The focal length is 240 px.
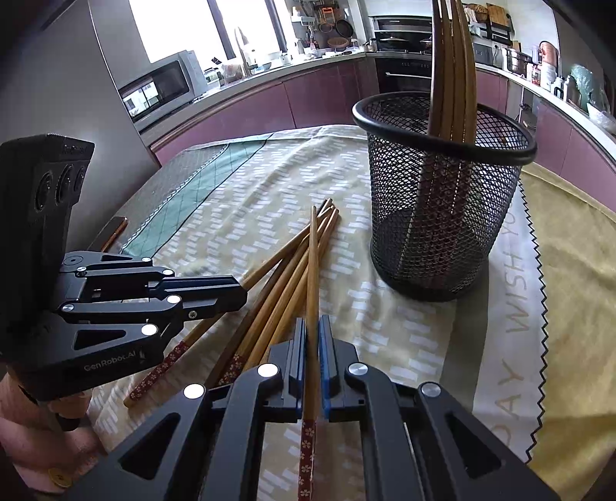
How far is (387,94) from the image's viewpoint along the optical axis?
103mm

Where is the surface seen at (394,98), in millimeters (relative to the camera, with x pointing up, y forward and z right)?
(96, 104, 48)

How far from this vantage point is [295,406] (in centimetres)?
6.8

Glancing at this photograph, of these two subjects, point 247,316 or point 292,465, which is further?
point 247,316

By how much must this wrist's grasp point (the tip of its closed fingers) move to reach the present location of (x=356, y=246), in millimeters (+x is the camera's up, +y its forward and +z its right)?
(51, 36, 32)

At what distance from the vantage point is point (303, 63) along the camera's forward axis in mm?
934

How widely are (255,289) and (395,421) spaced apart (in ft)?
0.413

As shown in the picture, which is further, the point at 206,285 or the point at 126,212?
the point at 126,212

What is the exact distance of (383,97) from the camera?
10.2 centimetres

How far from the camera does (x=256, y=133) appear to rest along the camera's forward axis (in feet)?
2.845

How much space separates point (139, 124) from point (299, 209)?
87.0cm

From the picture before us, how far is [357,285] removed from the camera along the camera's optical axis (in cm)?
14.5

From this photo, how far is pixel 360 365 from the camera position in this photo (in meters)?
0.080

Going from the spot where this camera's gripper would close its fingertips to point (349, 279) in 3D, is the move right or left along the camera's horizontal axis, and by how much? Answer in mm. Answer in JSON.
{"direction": "right", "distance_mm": 24}

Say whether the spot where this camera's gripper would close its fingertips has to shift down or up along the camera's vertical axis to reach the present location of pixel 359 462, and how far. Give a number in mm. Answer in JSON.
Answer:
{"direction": "down", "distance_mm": 57}

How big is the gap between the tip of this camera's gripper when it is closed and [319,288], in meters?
0.032

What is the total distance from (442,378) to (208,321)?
0.474 feet

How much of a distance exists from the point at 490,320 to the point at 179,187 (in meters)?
0.398

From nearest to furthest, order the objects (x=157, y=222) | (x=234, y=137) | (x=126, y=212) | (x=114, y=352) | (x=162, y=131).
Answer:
(x=114, y=352) < (x=157, y=222) < (x=126, y=212) < (x=162, y=131) < (x=234, y=137)

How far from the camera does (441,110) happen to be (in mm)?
95

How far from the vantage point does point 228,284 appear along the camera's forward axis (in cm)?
13.9

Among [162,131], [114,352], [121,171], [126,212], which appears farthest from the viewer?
[162,131]

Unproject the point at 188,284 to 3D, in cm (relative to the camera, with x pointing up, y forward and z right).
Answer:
(-1.1, 13.1, -7.4)

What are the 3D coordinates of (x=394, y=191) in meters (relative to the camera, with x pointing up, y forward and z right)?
(0.033, 0.094, 0.037)

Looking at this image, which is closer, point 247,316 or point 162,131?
point 247,316

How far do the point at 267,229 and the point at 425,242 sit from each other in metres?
0.133

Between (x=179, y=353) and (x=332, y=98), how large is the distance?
169.1 cm
